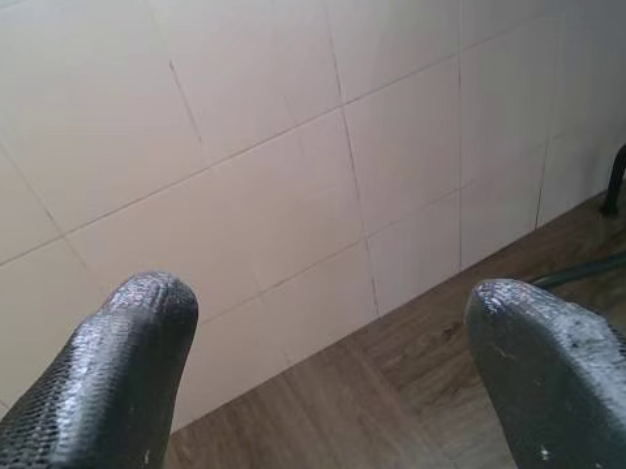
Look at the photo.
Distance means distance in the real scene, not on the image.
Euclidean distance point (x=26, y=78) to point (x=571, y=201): 105.0 cm.
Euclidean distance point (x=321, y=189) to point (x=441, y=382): 41.7 cm.
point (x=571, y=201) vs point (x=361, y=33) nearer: Point (x=361, y=33).
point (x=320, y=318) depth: 94.2 cm.
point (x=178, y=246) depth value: 70.2 cm.
